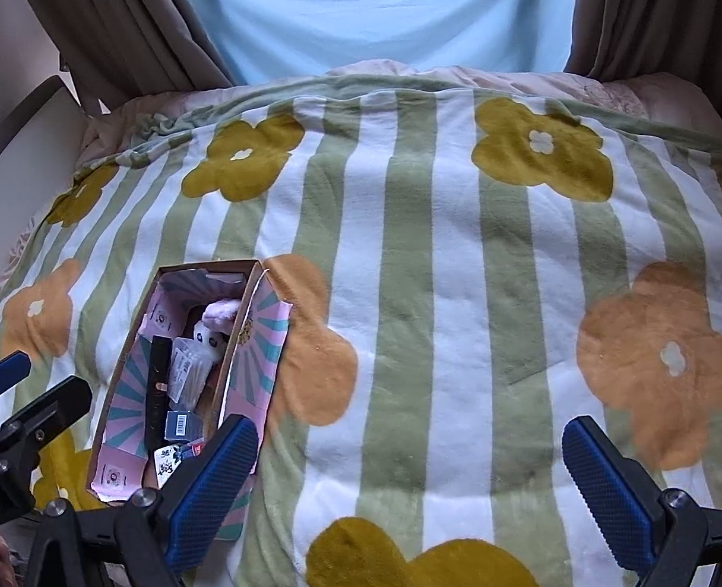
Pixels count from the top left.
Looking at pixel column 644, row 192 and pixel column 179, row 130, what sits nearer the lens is pixel column 644, row 192.
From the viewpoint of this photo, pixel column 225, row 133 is 74.4 cm away.
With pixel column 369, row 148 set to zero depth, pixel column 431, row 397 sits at -21.5 cm.
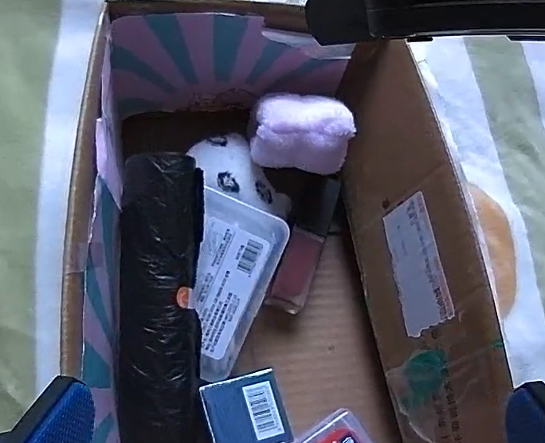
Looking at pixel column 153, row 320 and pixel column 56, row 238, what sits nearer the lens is pixel column 153, row 320.
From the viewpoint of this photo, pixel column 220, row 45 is 26.1 cm away.
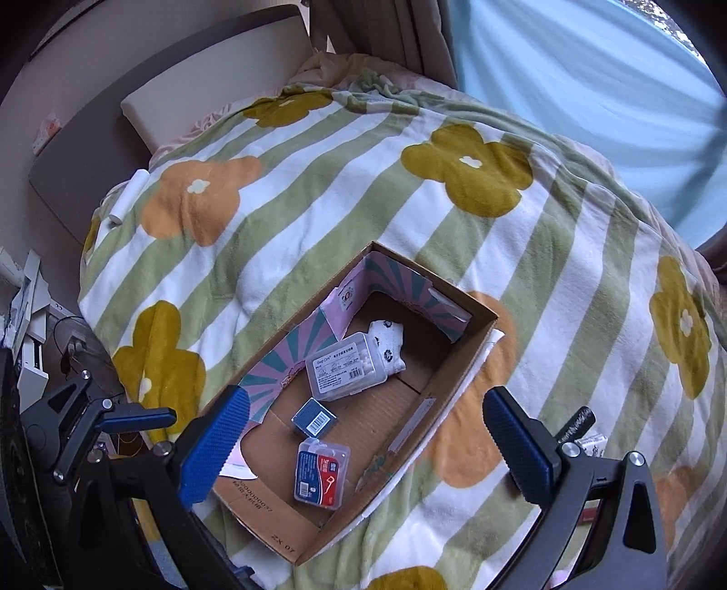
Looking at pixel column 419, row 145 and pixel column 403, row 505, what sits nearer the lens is pixel column 403, row 505.
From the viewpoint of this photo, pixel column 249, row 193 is 45.8 cm away.
